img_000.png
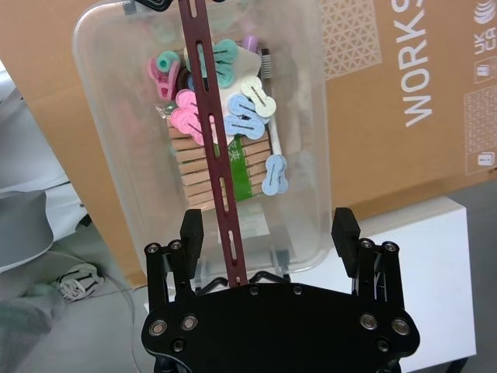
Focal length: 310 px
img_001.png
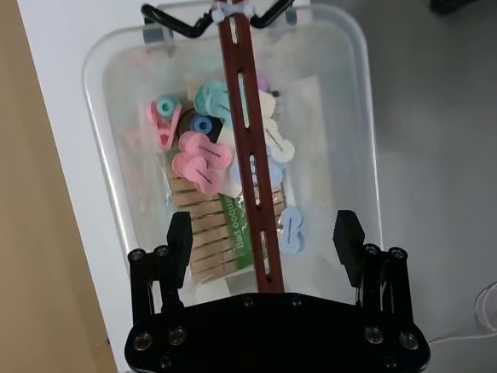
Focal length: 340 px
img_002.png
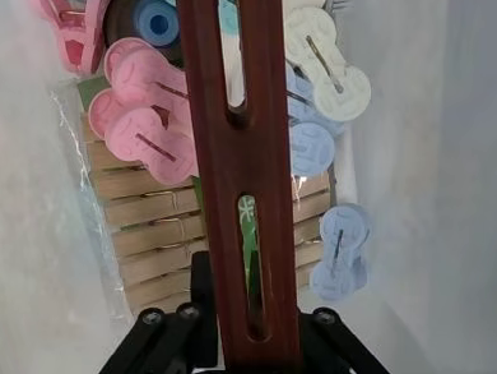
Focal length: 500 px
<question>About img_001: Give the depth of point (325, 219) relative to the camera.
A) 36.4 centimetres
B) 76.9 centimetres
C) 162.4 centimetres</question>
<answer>A</answer>
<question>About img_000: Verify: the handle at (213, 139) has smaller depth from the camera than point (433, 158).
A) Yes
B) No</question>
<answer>A</answer>
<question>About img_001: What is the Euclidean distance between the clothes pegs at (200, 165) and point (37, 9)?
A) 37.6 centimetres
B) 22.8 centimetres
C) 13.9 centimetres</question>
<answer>B</answer>
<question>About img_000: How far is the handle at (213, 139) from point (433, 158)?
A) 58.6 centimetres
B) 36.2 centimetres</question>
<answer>B</answer>
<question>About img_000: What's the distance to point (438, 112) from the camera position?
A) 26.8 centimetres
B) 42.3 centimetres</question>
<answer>B</answer>
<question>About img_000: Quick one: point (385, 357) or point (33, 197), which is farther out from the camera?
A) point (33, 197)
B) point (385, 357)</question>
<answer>A</answer>
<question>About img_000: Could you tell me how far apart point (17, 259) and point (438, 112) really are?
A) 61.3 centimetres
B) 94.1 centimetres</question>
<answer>A</answer>
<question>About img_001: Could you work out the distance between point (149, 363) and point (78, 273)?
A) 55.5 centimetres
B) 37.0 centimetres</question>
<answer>B</answer>
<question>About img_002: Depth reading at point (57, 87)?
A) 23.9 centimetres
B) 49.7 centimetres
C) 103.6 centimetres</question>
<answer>A</answer>
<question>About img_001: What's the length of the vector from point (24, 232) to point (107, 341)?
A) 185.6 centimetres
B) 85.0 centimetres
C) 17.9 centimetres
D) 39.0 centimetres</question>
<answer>C</answer>
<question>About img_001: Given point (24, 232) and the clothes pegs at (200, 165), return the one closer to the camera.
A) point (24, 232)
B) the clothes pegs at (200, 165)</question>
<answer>B</answer>
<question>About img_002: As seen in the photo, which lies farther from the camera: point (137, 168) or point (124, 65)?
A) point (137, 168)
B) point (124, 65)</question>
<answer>A</answer>
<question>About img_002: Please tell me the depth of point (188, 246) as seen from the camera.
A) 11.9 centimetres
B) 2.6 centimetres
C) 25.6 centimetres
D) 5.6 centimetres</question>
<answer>C</answer>
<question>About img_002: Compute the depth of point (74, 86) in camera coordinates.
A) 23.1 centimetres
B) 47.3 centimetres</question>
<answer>A</answer>
